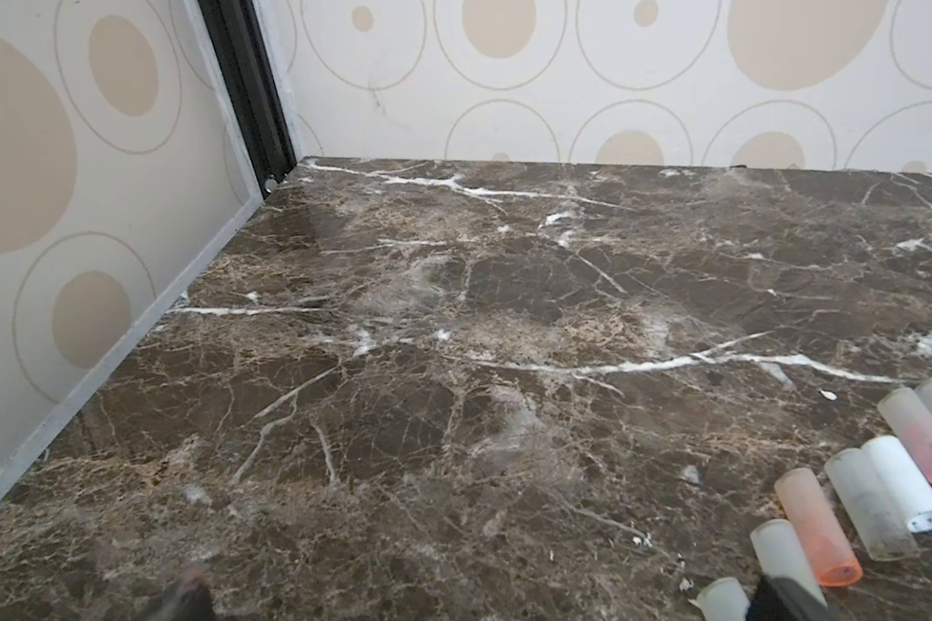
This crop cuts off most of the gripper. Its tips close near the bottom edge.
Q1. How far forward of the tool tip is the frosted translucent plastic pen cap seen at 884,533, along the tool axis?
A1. approx. 7.3 centimeters

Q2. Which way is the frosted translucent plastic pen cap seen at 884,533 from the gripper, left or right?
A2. right

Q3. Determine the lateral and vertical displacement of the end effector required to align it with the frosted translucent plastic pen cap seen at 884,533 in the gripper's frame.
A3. right 14.1 centimeters, then down 6.5 centimeters

